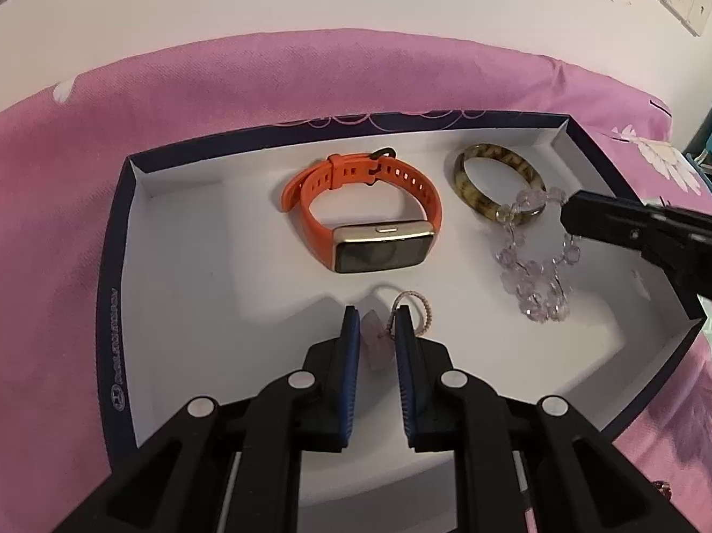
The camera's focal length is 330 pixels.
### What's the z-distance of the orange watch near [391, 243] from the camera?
13 cm.

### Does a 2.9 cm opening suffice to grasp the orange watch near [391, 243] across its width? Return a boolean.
False

